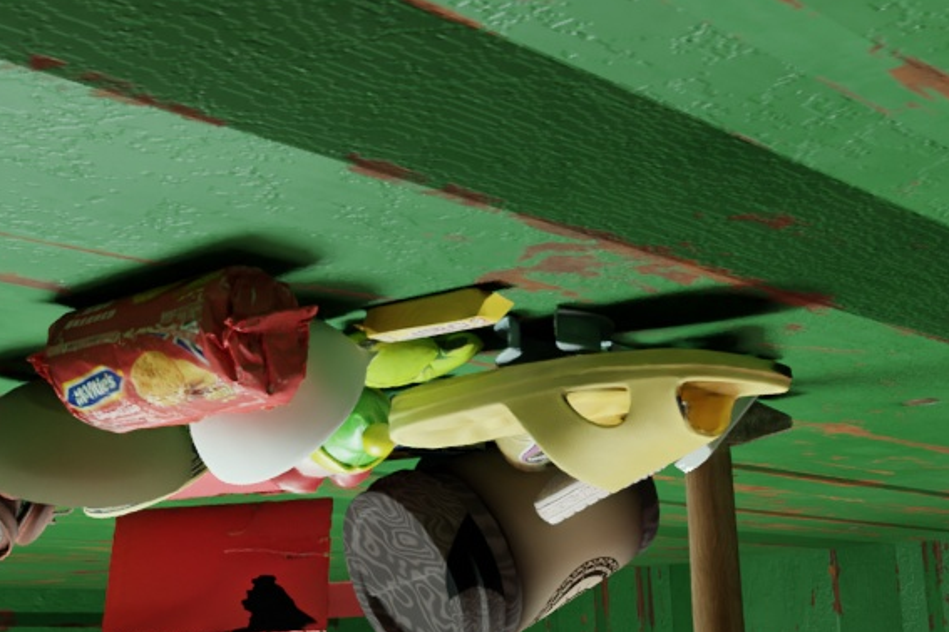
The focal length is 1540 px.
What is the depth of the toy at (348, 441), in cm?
112.9
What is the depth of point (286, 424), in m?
0.873
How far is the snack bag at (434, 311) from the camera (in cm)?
89.4
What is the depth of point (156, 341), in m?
0.801
